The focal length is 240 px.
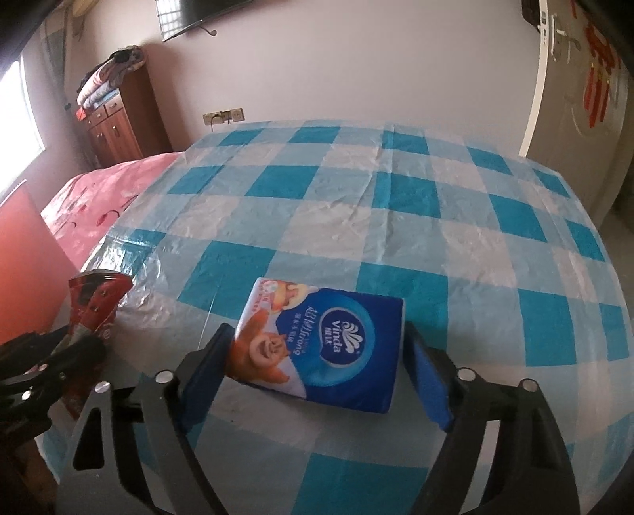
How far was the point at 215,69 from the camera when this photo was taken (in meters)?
1.044

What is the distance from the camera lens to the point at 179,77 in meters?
1.092

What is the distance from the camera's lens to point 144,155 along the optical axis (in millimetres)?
1378

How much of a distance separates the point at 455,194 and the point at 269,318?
186 millimetres

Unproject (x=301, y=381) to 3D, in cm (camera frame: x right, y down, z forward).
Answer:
(-0.7, 4.6, 8.7)

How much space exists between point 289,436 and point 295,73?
142.4 cm

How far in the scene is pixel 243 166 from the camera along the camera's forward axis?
242 millimetres

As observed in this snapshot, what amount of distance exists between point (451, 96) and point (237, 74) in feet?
3.882

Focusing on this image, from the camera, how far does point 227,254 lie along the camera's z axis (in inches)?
6.45

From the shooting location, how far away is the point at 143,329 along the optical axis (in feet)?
0.424

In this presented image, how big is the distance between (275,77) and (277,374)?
145.1cm

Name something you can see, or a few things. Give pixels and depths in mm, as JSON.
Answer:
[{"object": "desk", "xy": [396, 221], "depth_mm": 170}, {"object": "tissue pack", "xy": [321, 340], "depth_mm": 95}]

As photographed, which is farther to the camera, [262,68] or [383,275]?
[262,68]

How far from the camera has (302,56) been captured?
36.17 inches

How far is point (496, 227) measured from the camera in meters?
0.161

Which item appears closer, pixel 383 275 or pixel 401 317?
pixel 401 317

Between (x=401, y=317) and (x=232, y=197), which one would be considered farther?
(x=232, y=197)

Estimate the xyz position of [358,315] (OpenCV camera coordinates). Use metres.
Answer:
(0.016, 0.023, 0.100)
